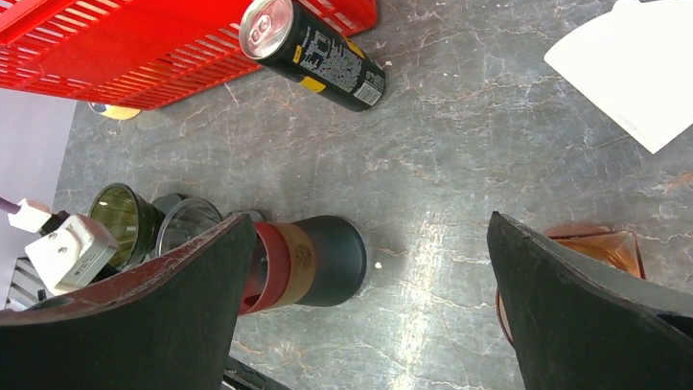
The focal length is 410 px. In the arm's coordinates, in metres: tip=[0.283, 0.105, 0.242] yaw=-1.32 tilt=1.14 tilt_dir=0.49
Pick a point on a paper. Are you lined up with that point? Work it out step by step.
Paper: at (665, 54)
Spot straight below the gripper: (500, 241)
Offset right in the image ≈ 0.134 m
Offset up in the image ≈ 0.136 m
Image right, in the arm's axes = (cos(yaw), sin(yaw)) = (cos(-1.32), sin(-1.32)) = (0.248, -0.969)
Image up, in the arm's axes = (-sin(yaw), cos(yaw)) = (0.969, 0.248)
Move = offset right × image right + offset up × image up = 0.134 × (0.248, -0.969) + 0.136 × (0.969, 0.248) = (0.165, -0.096) m
Target = tip + move = (0.283, 0.105) + (0.165, -0.096) = (0.448, 0.009) m
Distance to move = √(0.165² + (-0.096)²) = 0.191 m
Lined up (within 0.02 m)? 0.191 ≥ 0.02, so no
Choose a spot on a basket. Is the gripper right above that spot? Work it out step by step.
Basket: at (118, 36)
Spot straight below the gripper: (500, 241)
Offset right in the image ≈ -0.296 m
Offset up in the image ≈ 0.188 m
Image right, in the arm's axes = (cos(yaw), sin(yaw)) = (cos(-1.32), sin(-1.32)) = (0.248, -0.969)
Image up, in the arm's axes = (-sin(yaw), cos(yaw)) = (0.969, 0.248)
Move = offset right × image right + offset up × image up = -0.296 × (0.248, -0.969) + 0.188 × (0.969, 0.248) = (0.109, 0.333) m
Target = tip + move = (0.283, 0.105) + (0.109, 0.333) = (0.392, 0.438) m
Distance to move = √(0.109² + 0.333²) = 0.350 m
Lined up (within 0.02 m)? 0.350 ≥ 0.02, so no
